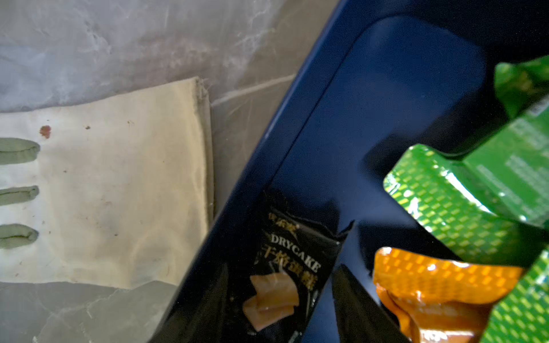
For the fingers to point straight at the cream glove at column 103, row 177, how much horizontal and vertical travel is needed?
A) 12.9 centimeters left, then 1.6 centimeters up
B) 12.9 centimeters right, then 1.6 centimeters up

A

What's the approach-axis offset to the cream glove at column 103, row 177 from the fingertips?
A) 3.9 centimeters
B) 6.2 centimeters

B

